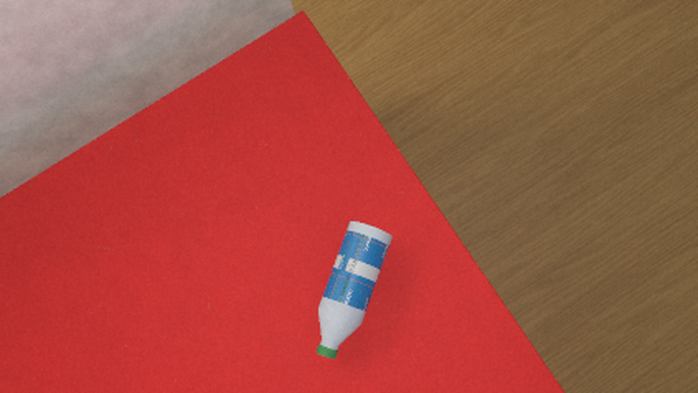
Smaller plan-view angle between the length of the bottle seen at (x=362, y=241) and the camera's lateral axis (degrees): 70
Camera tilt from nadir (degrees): 13
